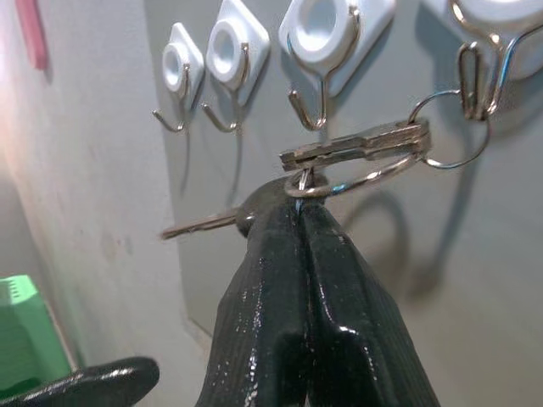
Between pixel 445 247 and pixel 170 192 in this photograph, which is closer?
pixel 445 247

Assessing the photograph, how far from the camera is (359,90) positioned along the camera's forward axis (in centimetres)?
12.6

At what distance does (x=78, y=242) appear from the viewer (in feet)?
2.090

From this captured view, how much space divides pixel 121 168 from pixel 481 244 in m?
0.334

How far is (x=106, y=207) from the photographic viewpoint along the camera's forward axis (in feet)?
1.427

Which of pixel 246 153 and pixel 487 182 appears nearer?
pixel 487 182

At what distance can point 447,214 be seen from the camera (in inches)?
4.35

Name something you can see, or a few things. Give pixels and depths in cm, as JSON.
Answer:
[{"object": "keys", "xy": [357, 147], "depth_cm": 10.2}, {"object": "hook", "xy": [475, 81], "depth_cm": 9.2}]

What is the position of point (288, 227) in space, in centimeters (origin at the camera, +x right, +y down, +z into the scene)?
(0.4, 0.6, 7.9)

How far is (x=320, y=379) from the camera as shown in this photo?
0.200 feet

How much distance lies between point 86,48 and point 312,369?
1.322 feet

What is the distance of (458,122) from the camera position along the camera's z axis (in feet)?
0.334

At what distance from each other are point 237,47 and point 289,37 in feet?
0.112

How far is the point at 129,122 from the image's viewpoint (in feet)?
1.012

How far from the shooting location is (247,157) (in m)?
0.177

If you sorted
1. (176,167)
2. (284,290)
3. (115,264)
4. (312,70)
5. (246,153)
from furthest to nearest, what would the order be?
(115,264) > (176,167) > (246,153) > (312,70) > (284,290)

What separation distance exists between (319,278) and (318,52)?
92 mm

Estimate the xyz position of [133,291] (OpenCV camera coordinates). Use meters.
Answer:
(-0.166, 0.110, 0.413)
